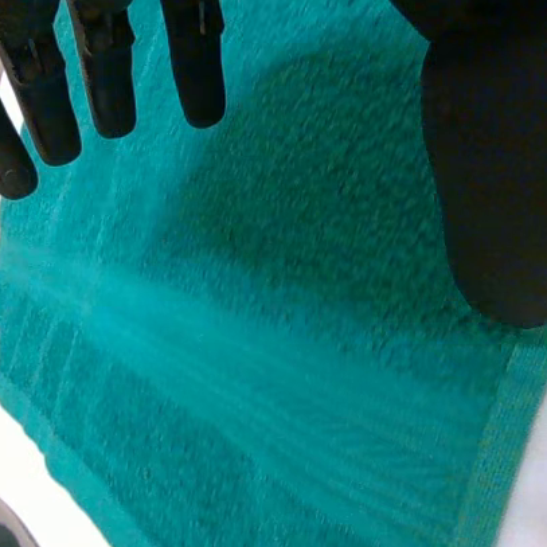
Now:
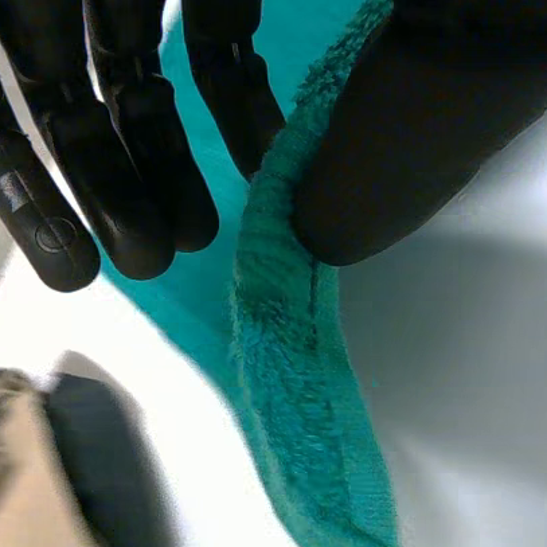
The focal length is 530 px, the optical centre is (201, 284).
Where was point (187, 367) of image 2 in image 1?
[72, 511]
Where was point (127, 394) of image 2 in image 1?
[30, 540]
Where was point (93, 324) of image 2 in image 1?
out of view
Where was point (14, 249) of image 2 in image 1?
out of view
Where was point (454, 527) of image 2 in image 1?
out of view
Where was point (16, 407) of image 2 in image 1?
out of view
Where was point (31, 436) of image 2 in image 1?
out of view
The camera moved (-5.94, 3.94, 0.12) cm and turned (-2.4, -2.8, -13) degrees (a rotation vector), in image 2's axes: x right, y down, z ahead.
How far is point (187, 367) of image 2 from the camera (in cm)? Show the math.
Match in image 1: (72, 511)
Lens distortion: small
Corrected for the turn = (72, 511) rotated by (2.4, 2.8, 13) degrees = (57, 452)
Disparity in x = 57 - 187 = -130 px
Pixels from centre = 57 - 201 = -144 px
Depth = (focal length * move right - pixels from centre * move ahead) / disparity = (530 * (-5.94) - (-144) * 0.12) / (-130) = (-3148.2 - (-17.28)) / (-130) = -3130.92 / (-130) = 24.1 cm
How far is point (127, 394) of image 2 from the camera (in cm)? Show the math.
Match in image 1: (30, 540)
Lens distortion: small
Corrected for the turn = (30, 540) rotated by (2.4, 2.8, 13) degrees = (12, 469)
Disparity in x = 12 - 127 = -115 px
Pixels from centre = 12 - 201 = -189 px
Depth = (focal length * move right - pixels from centre * move ahead) / disparity = (530 * (-5.94) - (-189) * 0.12) / (-115) = (-3148.2 - (-22.68)) / (-115) = -3125.52 / (-115) = 27.2 cm
